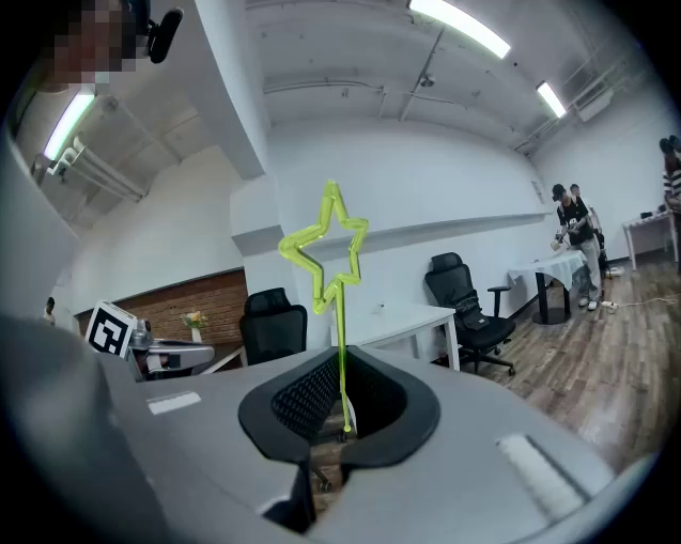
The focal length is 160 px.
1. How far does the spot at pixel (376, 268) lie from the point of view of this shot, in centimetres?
151.4 centimetres
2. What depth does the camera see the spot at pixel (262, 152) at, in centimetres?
116.6 centimetres
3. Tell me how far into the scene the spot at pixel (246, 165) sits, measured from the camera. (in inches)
41.2 inches
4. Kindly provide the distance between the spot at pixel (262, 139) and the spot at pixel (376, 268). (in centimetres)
171.0 centimetres
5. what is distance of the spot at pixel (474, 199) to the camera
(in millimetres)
1559 millimetres
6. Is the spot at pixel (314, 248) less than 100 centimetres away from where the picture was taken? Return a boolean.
false
